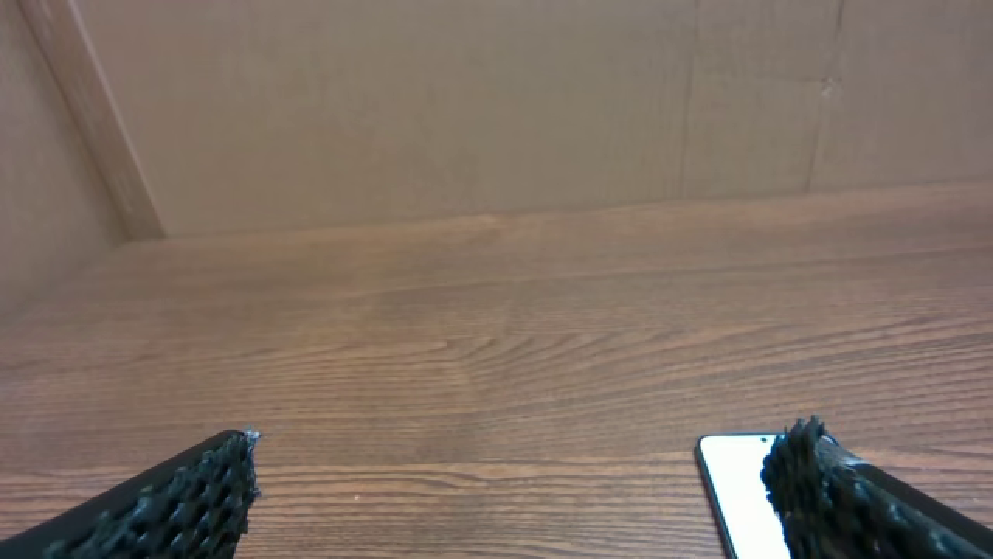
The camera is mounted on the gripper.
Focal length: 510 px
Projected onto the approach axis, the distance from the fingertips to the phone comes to 5.6 inches.
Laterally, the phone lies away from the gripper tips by 5.3 inches right.
